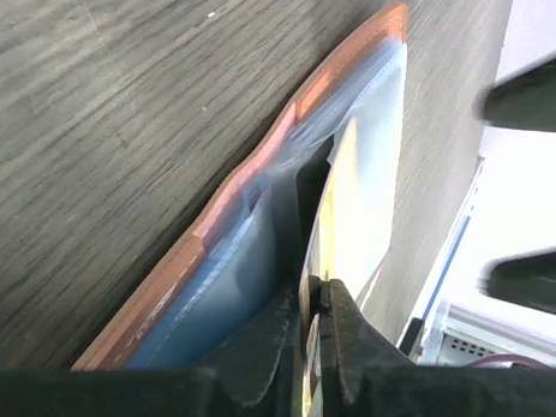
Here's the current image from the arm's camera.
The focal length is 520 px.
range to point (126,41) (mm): 75
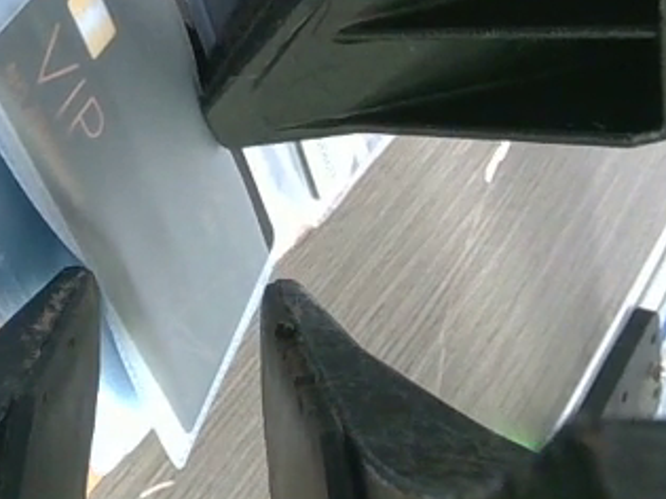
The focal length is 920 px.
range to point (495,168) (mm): 311
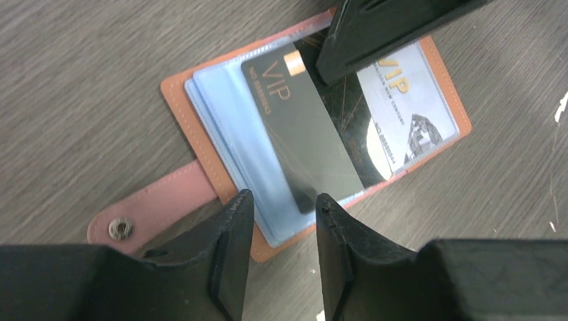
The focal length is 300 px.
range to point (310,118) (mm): 158
